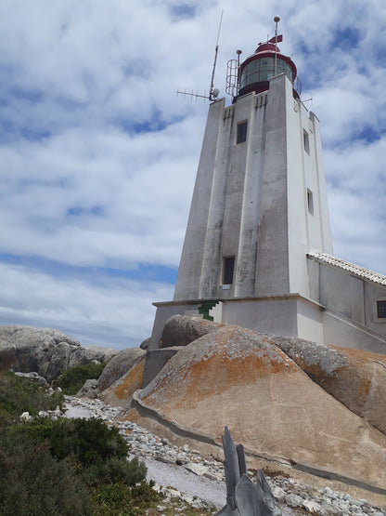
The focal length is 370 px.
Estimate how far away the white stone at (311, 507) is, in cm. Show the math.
Endpoints: (302, 502), (320, 511)
Actual size ≈ 34.4 cm
Size in the image = sqrt((320 - 302)^2 + (511 - 502)^2) = 20 px
Depth = focal length * actual size / size in the image = 370 * 34.4 / 20 = 636.4 cm
